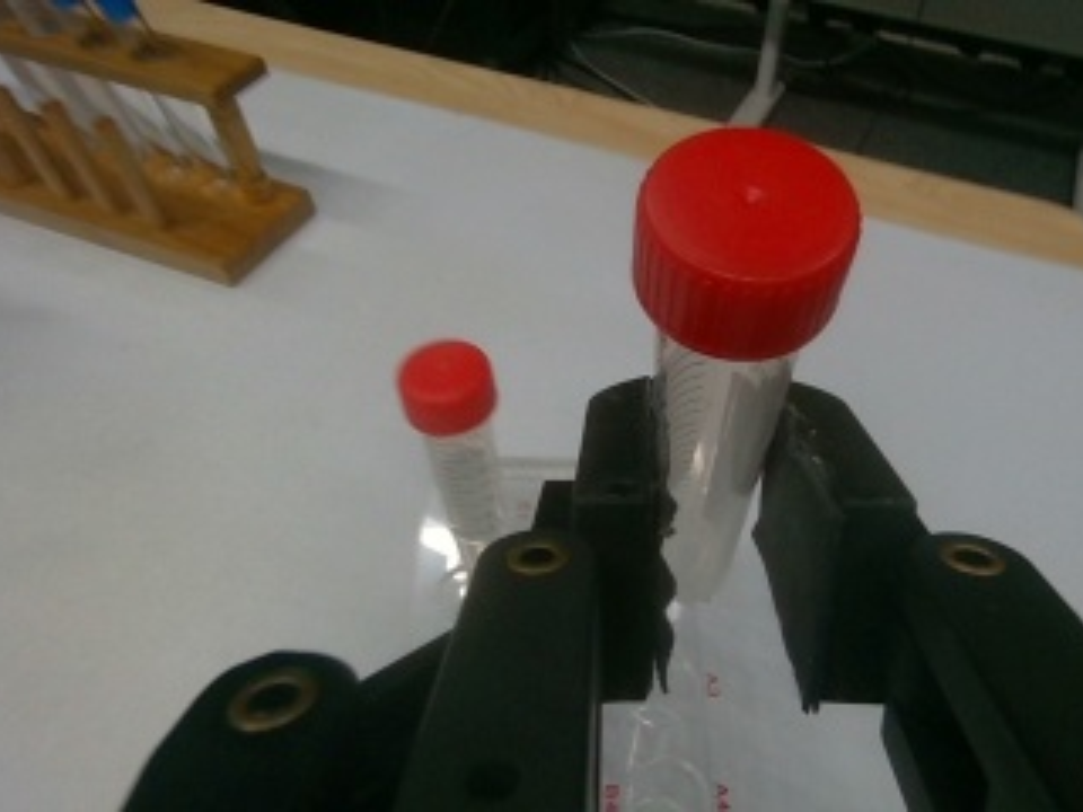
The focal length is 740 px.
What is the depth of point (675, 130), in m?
0.507
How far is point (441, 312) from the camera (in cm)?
35.2
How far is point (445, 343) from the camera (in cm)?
16.4
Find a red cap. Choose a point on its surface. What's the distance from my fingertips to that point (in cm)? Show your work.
Where the fingertips would meet: pixel (696, 448), depth ≈ 11.2 cm
Red cap: pixel (746, 211), depth ≈ 5.7 cm
Forward = object depth - fingertip depth = 5.7 - 11.2 = -5.5 cm
Right of the fingertips ≈ -0.1 cm
Down from the fingertips ≈ -2.2 cm
Straight-line distance = √(forward² + right² + down²) = √((-5.5)² + (-0.1)² + (-2.2)²) = 5.9 cm
